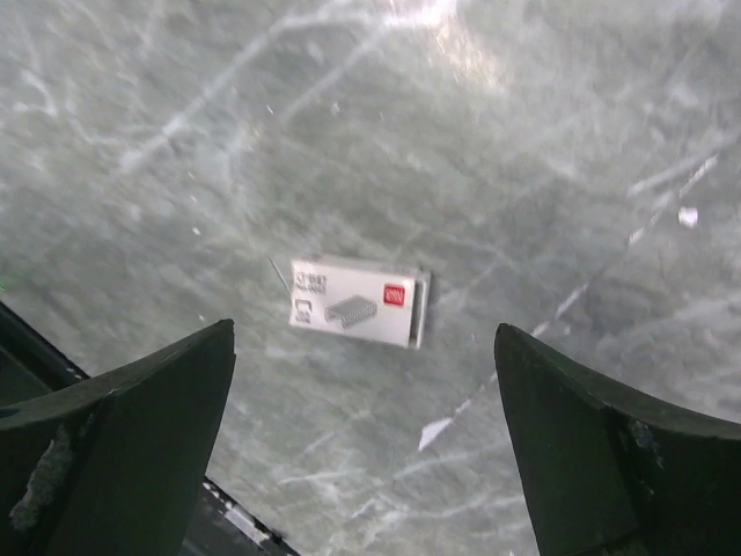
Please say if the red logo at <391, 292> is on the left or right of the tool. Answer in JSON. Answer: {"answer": "right"}
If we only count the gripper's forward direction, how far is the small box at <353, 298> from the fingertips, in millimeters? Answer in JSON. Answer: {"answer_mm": 33}
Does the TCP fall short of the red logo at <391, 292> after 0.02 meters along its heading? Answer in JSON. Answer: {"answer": true}
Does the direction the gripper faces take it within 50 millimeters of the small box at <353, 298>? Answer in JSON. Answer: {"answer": true}
